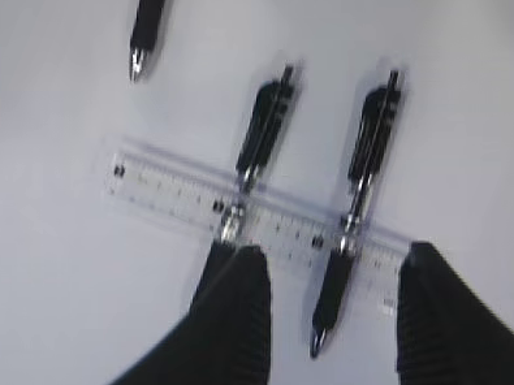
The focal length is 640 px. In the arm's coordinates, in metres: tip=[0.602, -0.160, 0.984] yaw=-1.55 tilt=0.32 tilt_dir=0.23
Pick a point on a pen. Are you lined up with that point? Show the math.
Pen: at (354, 212)
Where the gripper would land: (350, 135)
Offset right in the image ≈ 0.002 m
Offset up in the image ≈ -0.036 m
Image right, in the arm's axes = (cos(yaw), sin(yaw)) = (cos(-1.55), sin(-1.55)) = (0.021, -1.000)
Image up, in the arm's axes = (-sin(yaw), cos(yaw)) = (1.000, 0.021)
Move = offset right × image right + offset up × image up = 0.002 × (0.021, -1.000) + (-0.036) × (1.000, 0.021) = (-0.036, -0.003) m
Goal = tip + move = (0.602, -0.160) + (-0.036, -0.003) = (0.566, -0.163) m
Length of the move = √((-0.036)² + (-0.003)²) = 0.036 m
Lined up (within 0.02 m)? 0.036 ≥ 0.02, so no
